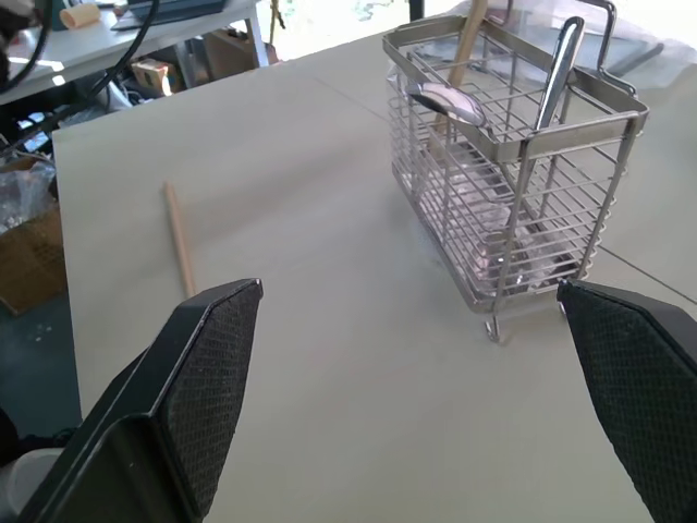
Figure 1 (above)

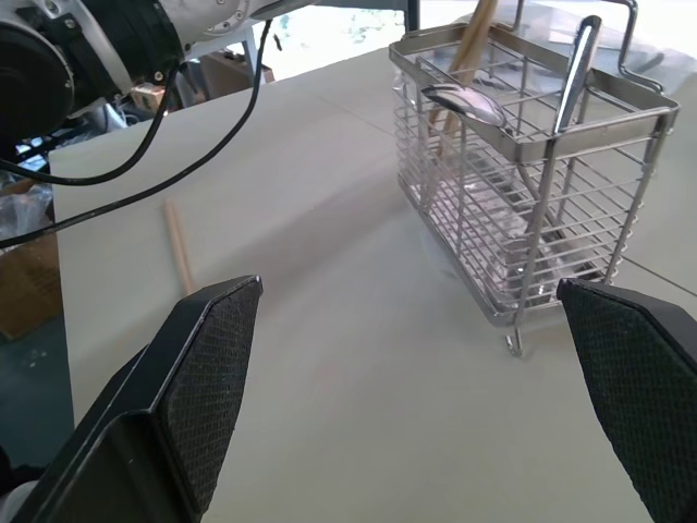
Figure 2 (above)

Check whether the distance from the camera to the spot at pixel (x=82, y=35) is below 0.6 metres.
Yes.

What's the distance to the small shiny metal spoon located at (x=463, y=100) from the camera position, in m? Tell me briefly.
About 0.211 metres from the camera.

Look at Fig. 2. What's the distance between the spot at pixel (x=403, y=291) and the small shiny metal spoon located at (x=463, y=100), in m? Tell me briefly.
I get 0.156 metres.

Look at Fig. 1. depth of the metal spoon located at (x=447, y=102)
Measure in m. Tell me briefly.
0.220 metres.

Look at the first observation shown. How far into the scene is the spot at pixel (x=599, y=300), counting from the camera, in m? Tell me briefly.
It's roughly 0.086 metres from the lens.

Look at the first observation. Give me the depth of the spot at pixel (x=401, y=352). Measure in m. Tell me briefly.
Roughly 0.290 metres from the viewpoint.

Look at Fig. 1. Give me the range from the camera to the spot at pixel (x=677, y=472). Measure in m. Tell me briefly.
Looks like 0.064 metres.

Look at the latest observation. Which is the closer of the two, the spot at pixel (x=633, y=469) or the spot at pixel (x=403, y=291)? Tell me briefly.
The spot at pixel (x=633, y=469) is closer to the camera.

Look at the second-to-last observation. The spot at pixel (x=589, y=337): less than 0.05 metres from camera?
No.

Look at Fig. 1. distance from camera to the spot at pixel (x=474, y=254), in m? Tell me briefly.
0.305 metres or so.

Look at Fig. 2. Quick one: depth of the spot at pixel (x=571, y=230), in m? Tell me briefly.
It's 0.299 metres away.

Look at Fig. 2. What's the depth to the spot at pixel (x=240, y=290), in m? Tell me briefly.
About 0.090 metres from the camera.

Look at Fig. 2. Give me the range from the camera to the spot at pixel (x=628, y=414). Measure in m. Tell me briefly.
Close to 0.075 metres.

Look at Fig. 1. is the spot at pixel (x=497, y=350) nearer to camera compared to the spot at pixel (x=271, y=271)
Yes.

